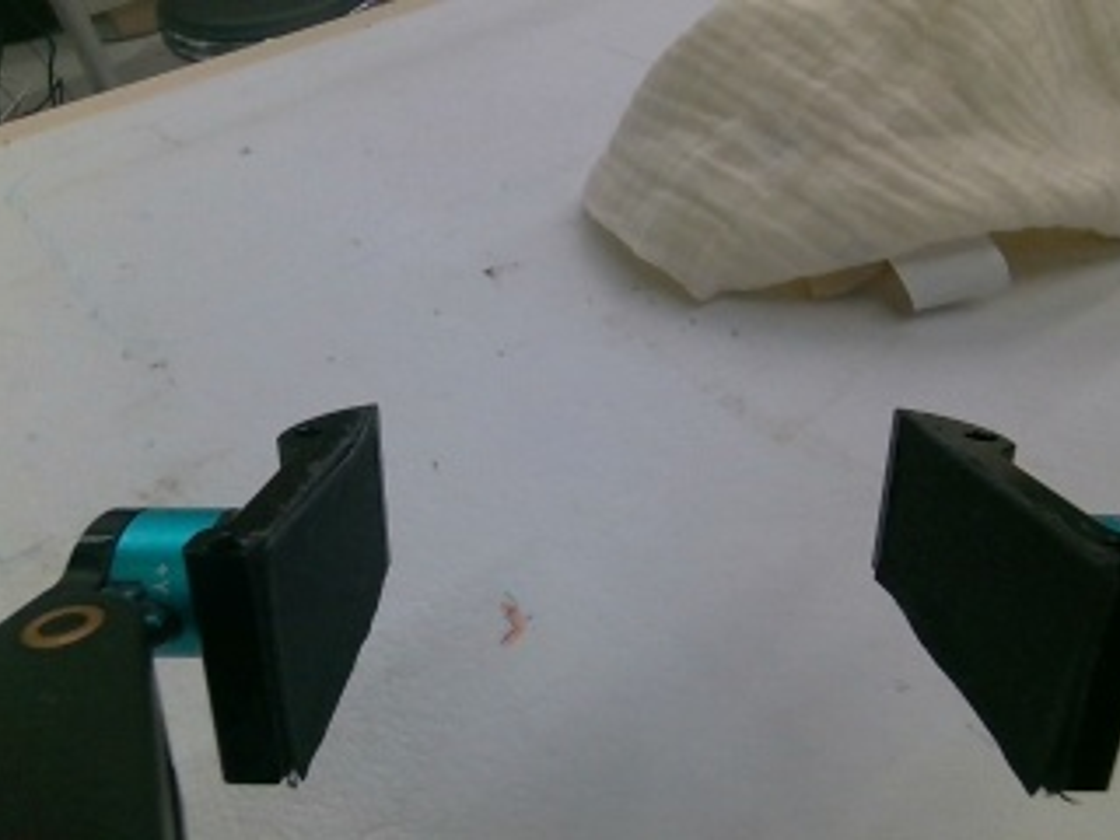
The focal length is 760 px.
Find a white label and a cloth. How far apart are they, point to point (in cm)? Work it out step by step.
White label: pixel (946, 274), depth ≈ 24.5 cm
Cloth: pixel (904, 141), depth ≈ 23.6 cm
Gap across the image ≈ 4.4 cm
Depth gap = 24.5 − 23.6 = 0.9 cm
Straight-line distance = √(gap across the image² + depth gap²) = √(4.4² + 0.9²) = 4.5 cm
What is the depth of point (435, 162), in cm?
33.0
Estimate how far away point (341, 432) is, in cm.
9.5
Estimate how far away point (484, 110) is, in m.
0.362
